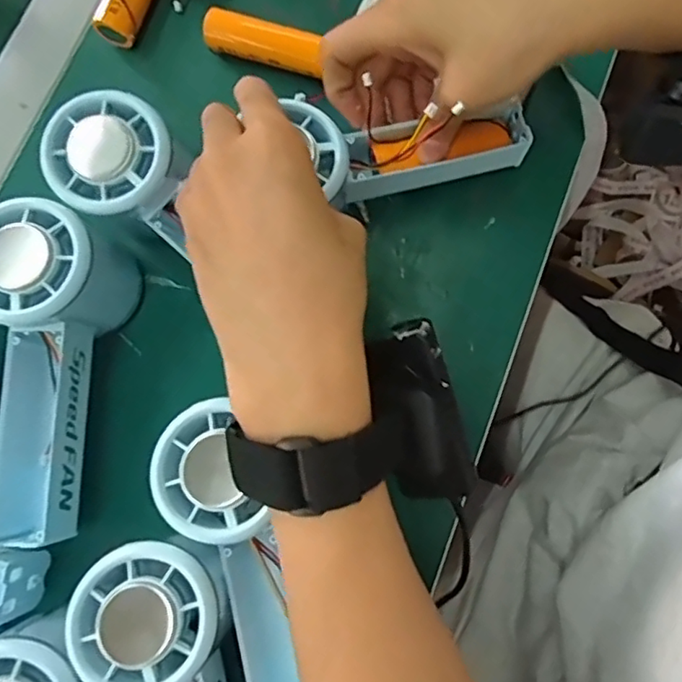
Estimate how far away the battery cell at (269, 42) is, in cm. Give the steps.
Opposite edges: (202, 25), (320, 58)
Actual size ≈ 6.9 cm
Apparent size = sqrt((320 - 202)^2 + (58 - 25)^2) = 123 px
Focal length ≈ 570 px
Depth = focal length * actual size / apparent size = 570 * 6.9 / 123 = 32.0 cm
